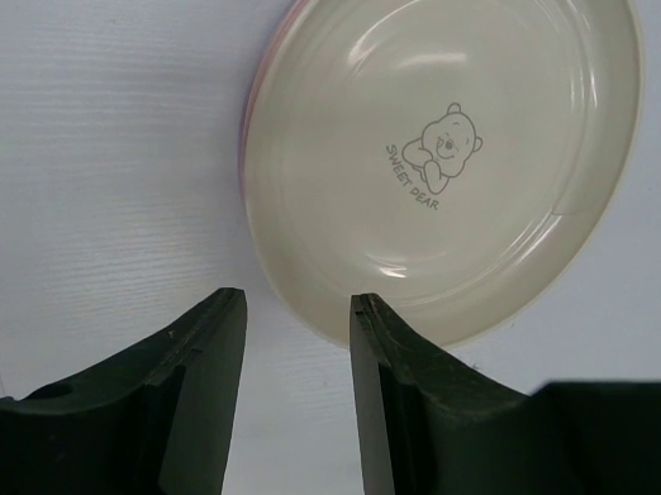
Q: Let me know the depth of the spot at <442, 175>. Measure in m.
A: 0.25 m.
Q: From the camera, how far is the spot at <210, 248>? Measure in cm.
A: 25 cm.
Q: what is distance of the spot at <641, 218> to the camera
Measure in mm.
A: 336 mm.
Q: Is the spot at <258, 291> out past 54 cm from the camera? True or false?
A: False.
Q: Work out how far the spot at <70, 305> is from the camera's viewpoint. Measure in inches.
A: 9 in.
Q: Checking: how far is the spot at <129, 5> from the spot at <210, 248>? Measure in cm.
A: 11 cm.
